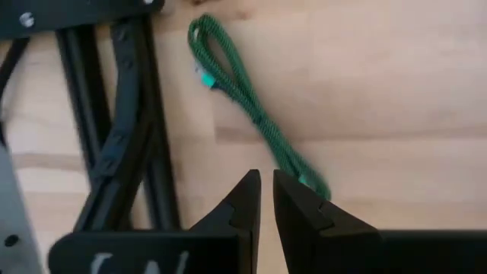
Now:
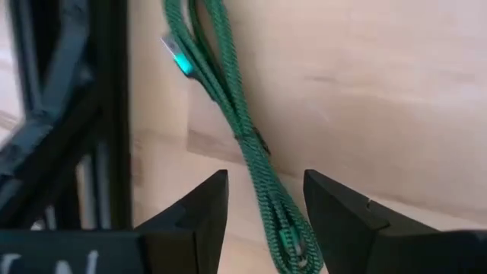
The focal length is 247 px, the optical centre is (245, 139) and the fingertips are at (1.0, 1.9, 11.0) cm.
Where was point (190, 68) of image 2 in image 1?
[214, 81]
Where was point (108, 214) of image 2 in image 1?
[163, 209]
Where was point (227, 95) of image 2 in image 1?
[245, 93]
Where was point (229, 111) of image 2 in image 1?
[247, 104]
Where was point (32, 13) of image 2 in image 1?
[86, 68]
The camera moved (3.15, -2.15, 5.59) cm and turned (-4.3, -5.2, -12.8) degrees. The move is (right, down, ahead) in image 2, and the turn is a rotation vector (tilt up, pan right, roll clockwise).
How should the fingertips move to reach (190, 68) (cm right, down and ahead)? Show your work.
Match in image 1: (214, 81)
Lens distortion: small
Corrected for the turn = (214, 81) rotated by (4.3, 5.2, 12.8) degrees = (252, 58)
Disparity in x = 252 − 190 = 62 px
Pixels from centre = 252 − 245 = 7 px
Depth = (focal length × move right − pixels from centre × move ahead) ÷ disparity = (247 × 3.15 − 7 × 5.59) ÷ 62 = (778.05 − 39.13) ÷ 62 = 738.92 ÷ 62 = 11.9 cm
Right of the camera = (x − centre x) × depth ÷ focal length = (190 − 245) × 11.9 ÷ 247 = -2.6 cm
Down from the camera = (y − centre y) × depth ÷ focal length = (68 − 139) × 11.9 ÷ 247 = -3.4 cm
Offset = (right, down, depth) − fingertips = (-2.6, -3.4, 11.9) − (1.0, 1.9, 11.0) = (-3.6, -5.3, 0.9) cm
Between the fingers? no
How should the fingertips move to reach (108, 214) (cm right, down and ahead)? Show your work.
Match in image 1: (163, 209)
Lens distortion: small
Corrected for the turn = (163, 209) rotated by (4.3, 5.2, 12.8) degrees = (177, 171)
Disparity in x = 177 − 108 = 69 px
Pixels from centre = 177 − 245 = -68 px
Depth = (focal length × move right − pixels from centre × move ahead) ÷ disparity = (247 × 3.15 − (-68) × 5.59) ÷ 69 = (778.05 − (-380.12)) ÷ 69 = 1158.17 ÷ 69 = 16.8 cm
Right of the camera = (x − centre x) × depth ÷ focal length = (108 − 245) × 16.8 ÷ 247 = -9.3 cm
Down from the camera = (y − centre y) × depth ÷ focal length = (214 − 139) × 16.8 ÷ 247 = 5.1 cm
Offset = (right, down, depth) − fingertips = (-9.3, 5.1, 16.8) − (1.0, 1.9, 11.0) = (-10.3, 3.2, 5.8) cm
Between the fingers? no
